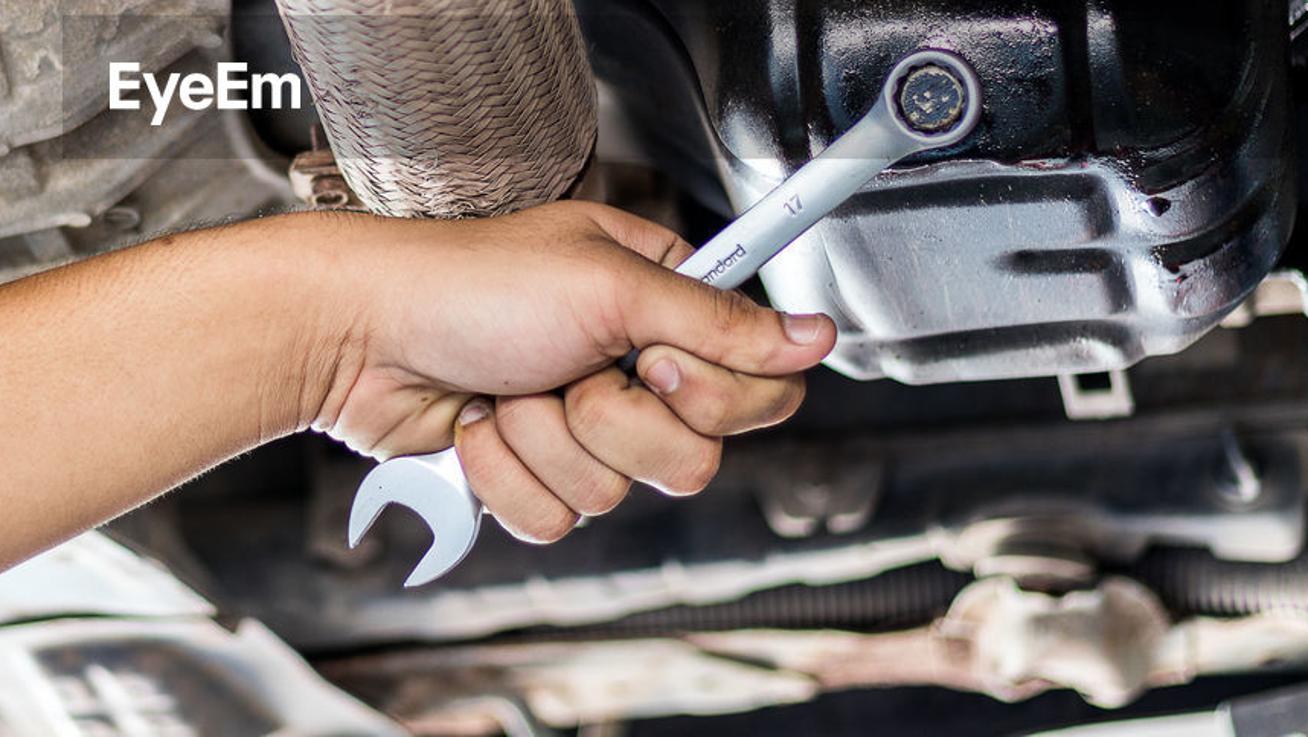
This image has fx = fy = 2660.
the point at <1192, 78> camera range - 70.8 centimeters
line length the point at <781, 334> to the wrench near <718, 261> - 3.5 centimeters
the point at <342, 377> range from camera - 71.0 centimeters
